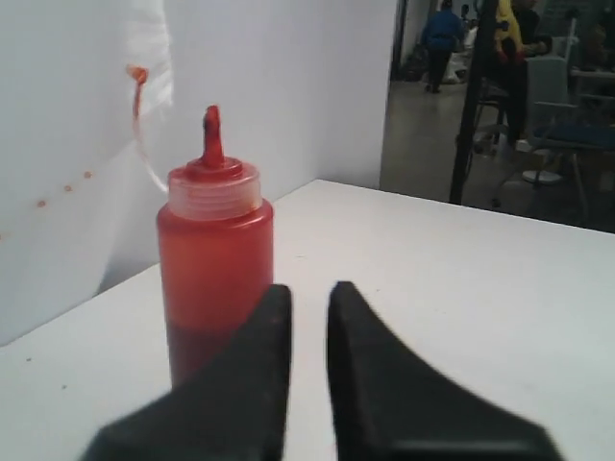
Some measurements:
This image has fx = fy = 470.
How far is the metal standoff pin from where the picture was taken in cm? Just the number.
No metal standoff pin visible.

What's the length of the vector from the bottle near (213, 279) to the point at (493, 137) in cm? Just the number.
363.5

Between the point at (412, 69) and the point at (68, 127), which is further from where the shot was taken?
point at (412, 69)

